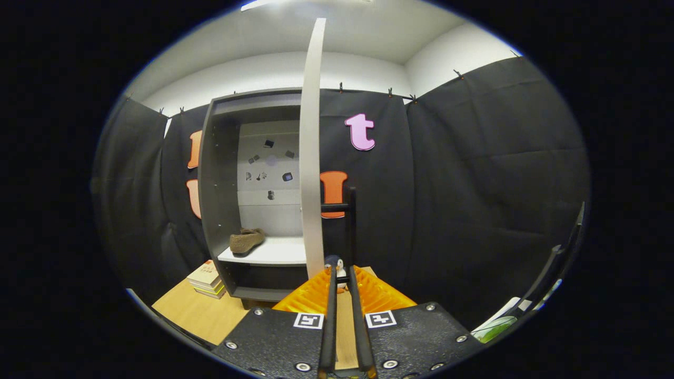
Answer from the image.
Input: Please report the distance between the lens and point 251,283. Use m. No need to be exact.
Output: Around 0.54 meters.
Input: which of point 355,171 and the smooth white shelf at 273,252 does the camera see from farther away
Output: Point 355,171 is further away.
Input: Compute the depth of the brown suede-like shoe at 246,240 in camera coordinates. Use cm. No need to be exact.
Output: Approximately 49 centimeters.
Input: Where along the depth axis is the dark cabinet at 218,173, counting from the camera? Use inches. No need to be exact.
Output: I'd say 20 inches.
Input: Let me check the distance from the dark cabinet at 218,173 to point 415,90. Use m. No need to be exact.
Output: Around 1.57 meters.
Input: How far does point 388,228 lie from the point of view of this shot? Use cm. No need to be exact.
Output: Somewhere near 96 centimeters.
